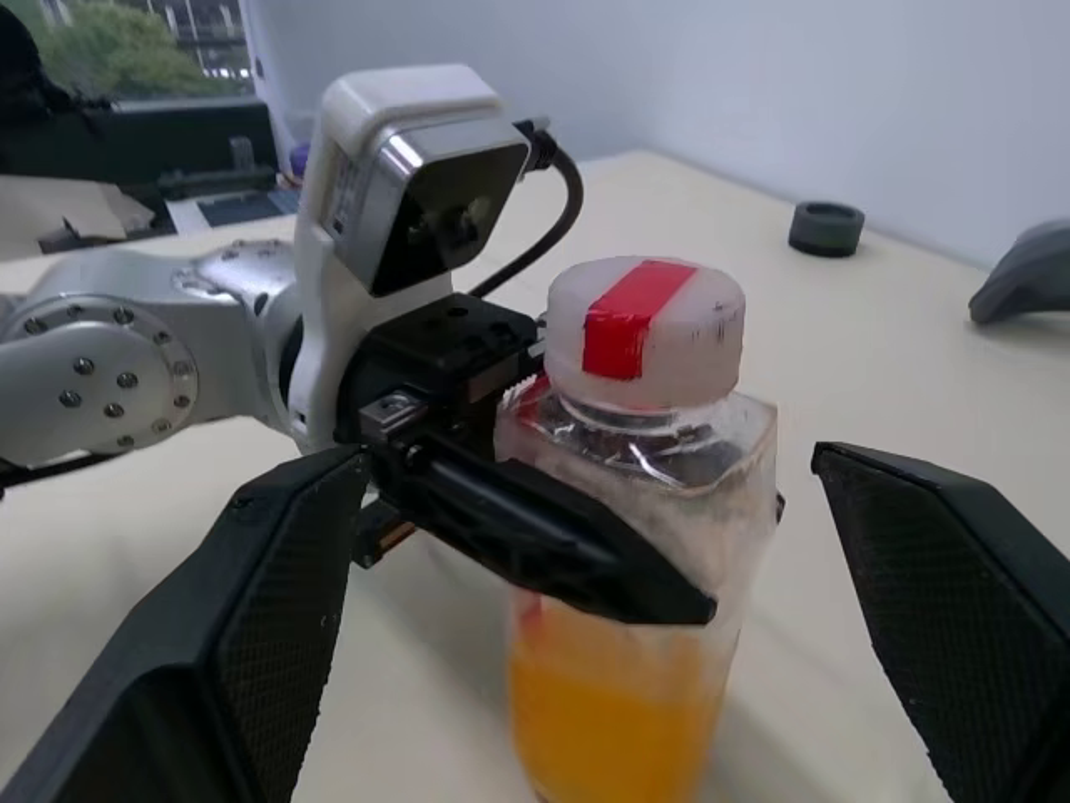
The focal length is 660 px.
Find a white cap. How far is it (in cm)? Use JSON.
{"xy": [644, 330], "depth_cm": 11.3}
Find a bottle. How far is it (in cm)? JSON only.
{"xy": [632, 417], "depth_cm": 12.4}
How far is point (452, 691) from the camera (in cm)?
24.4
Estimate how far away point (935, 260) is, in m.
0.59
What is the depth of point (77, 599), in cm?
28.0
